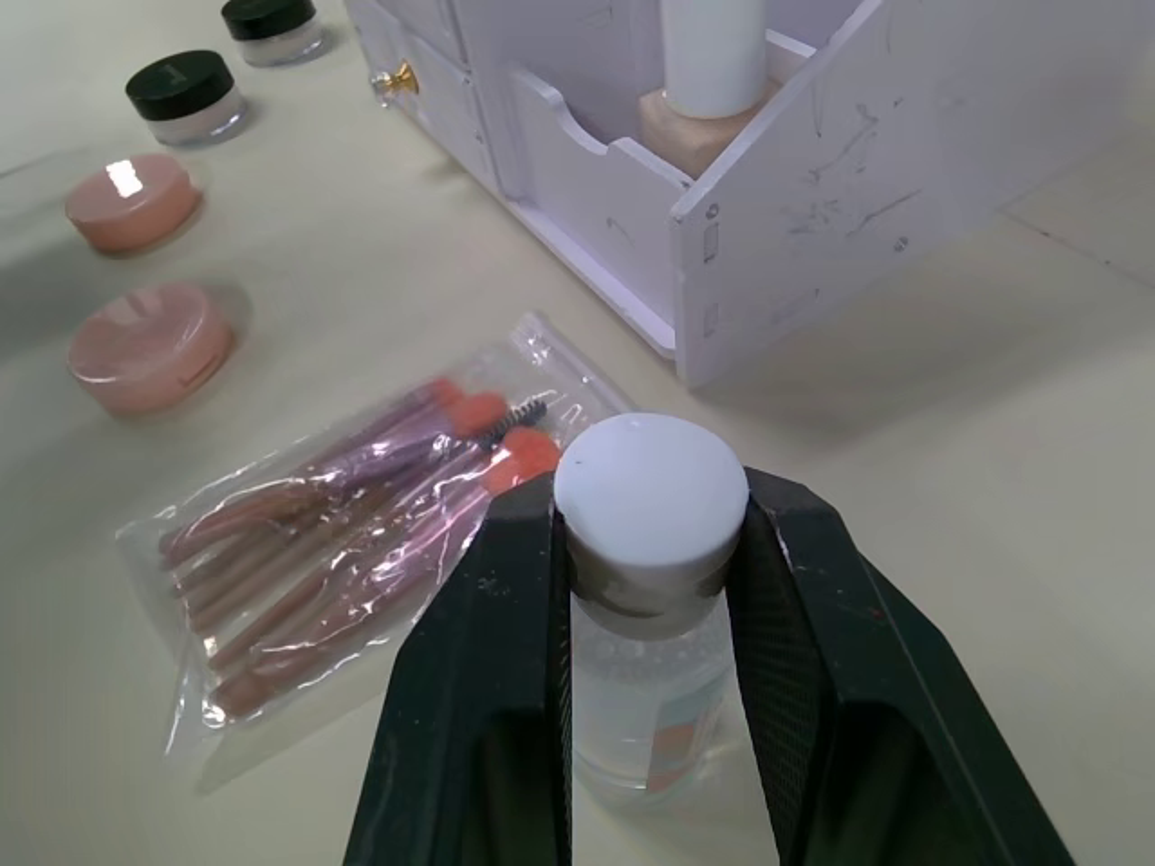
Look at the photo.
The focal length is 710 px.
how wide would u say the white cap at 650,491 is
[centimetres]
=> 2.1 cm
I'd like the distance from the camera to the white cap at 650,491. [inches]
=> 3.2 in
